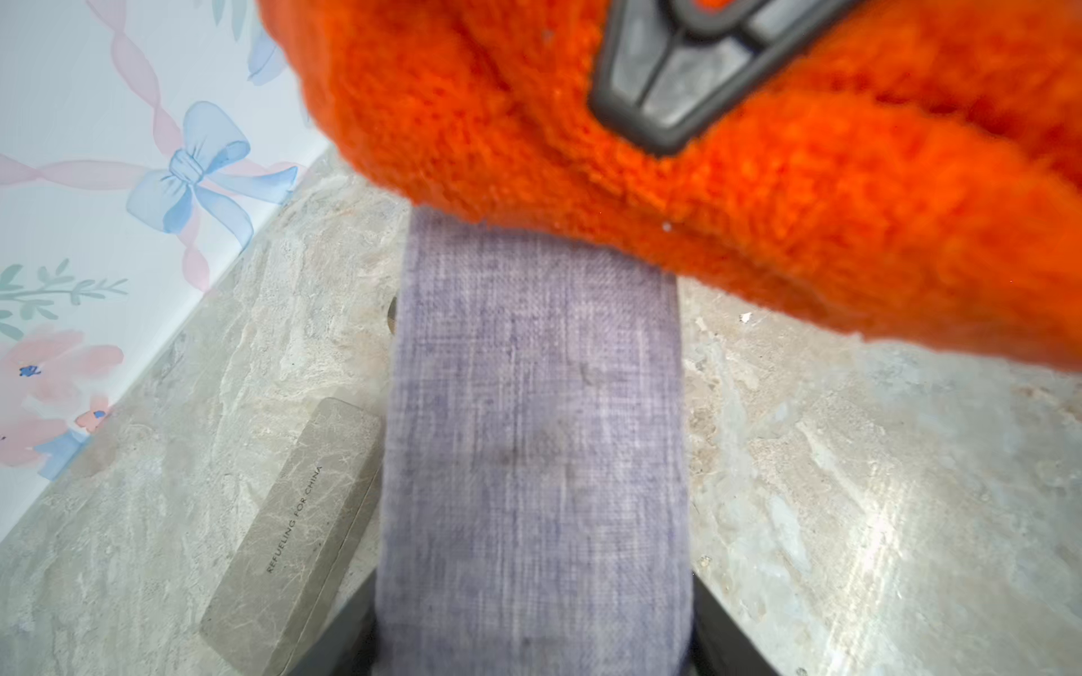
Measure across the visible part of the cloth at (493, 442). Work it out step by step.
True span ~ 5.5 cm
Edge pixels: (386, 442), (682, 444)
Span in pixels = sqrt((682 - 386)**2 + (444 - 442)**2) = 296 px
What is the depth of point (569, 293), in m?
0.072
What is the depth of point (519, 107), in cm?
6.2
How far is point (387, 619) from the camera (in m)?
0.069
